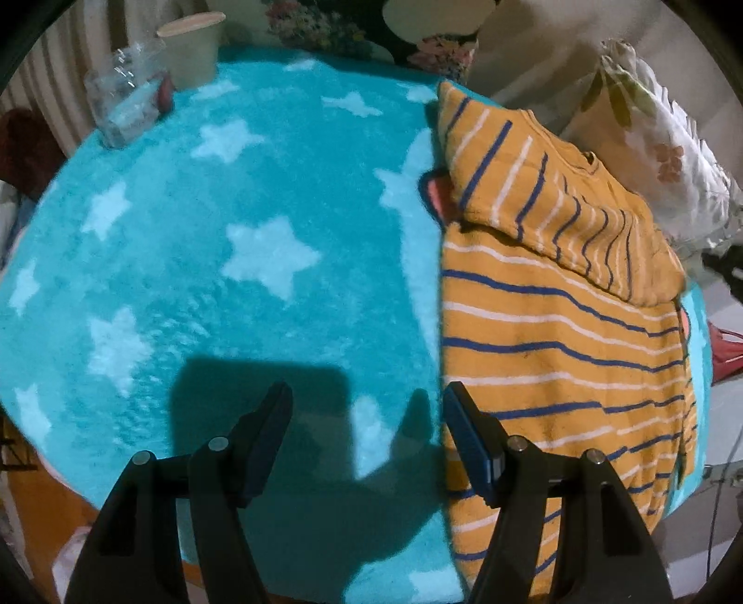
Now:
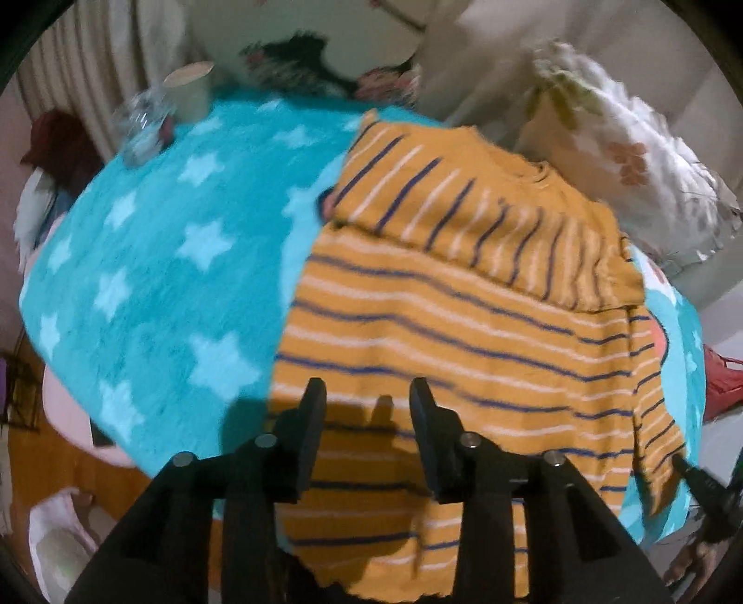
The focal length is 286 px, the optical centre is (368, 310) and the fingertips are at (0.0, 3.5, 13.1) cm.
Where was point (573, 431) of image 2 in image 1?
[659, 421]
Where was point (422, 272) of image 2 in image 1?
[561, 286]
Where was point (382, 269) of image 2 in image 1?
[527, 285]
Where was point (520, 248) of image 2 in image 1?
[608, 251]
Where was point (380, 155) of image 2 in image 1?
[497, 143]
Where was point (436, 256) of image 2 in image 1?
[562, 265]
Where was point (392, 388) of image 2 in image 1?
[576, 422]
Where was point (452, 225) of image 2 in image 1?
[568, 230]
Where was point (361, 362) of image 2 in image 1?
[543, 401]
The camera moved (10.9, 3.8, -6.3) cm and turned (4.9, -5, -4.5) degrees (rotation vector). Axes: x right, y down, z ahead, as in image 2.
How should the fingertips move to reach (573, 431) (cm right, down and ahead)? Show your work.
Match in image 1: (659, 421)
Lens distortion: too large to triangulate
Estimated depth: about 17.0 cm
Right of the camera: about 16.6 cm
Down from the camera: about 9.8 cm
From the fingertips = (right, down, depth) - fingertips = (16.6, 9.8, 17.0) - (0.0, 3.5, 13.1) = (16.6, 6.3, 3.9) cm
Would the fingertips close on that exact spot? no
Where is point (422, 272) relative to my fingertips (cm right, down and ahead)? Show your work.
Match in image 1: (561, 286)
Lens distortion: too large to triangulate
Estimated depth: about 21.8 cm
Right of the camera = (x - centre x) * depth / focal length = (422 - 368) * 21.8 / 286 = 4.1 cm
Down from the camera = (y - centre y) * depth / focal length = (272 - 310) * 21.8 / 286 = -2.9 cm
From the fingertips = (right, down, depth) - fingertips = (4.1, -2.9, 21.8) - (0.0, 3.5, 13.1) = (4.1, -6.4, 8.7) cm
Would the fingertips close on that exact spot? no
